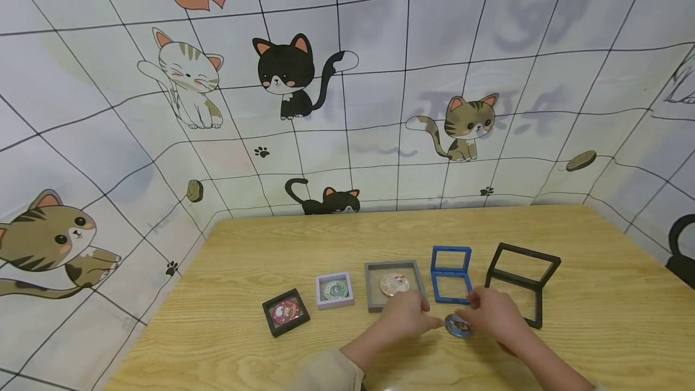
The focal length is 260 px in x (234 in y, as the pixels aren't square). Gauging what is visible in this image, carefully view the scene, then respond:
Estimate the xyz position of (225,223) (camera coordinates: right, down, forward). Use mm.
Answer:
(-336, 86, 736)

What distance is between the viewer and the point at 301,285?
0.540 m

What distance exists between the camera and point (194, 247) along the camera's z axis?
0.626m

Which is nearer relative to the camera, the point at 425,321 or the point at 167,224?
the point at 425,321

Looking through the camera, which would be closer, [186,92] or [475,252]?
[186,92]

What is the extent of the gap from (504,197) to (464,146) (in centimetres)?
22.3

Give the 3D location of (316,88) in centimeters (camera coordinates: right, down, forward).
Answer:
(-5.4, -24.1, 51.5)

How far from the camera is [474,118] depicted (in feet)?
1.806

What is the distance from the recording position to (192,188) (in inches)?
24.55

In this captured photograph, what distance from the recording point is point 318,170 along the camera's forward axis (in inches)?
25.46

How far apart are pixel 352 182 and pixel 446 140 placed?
25.1cm

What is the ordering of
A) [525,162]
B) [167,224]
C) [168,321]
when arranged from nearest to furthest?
1. [168,321]
2. [167,224]
3. [525,162]

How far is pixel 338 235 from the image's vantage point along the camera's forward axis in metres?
0.652

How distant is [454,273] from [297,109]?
0.491 meters

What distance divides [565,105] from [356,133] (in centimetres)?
44.1

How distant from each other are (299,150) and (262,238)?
26.9cm

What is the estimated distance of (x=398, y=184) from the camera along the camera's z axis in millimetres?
676

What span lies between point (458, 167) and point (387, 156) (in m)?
0.179

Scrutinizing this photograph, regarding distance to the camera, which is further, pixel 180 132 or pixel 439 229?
pixel 439 229

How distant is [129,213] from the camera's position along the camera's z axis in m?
0.465

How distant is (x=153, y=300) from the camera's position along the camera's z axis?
1.678 feet

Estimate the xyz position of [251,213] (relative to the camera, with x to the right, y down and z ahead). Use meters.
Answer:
(-0.266, 0.054, 0.747)

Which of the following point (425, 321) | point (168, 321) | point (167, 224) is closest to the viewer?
point (425, 321)
